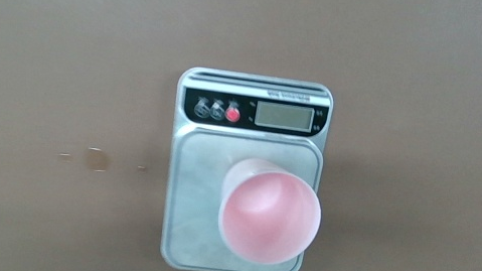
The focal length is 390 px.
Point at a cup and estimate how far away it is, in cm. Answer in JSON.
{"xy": [270, 216], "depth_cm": 36.3}
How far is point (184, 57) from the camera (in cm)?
37.6
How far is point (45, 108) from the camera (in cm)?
38.6
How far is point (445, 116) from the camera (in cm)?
39.8
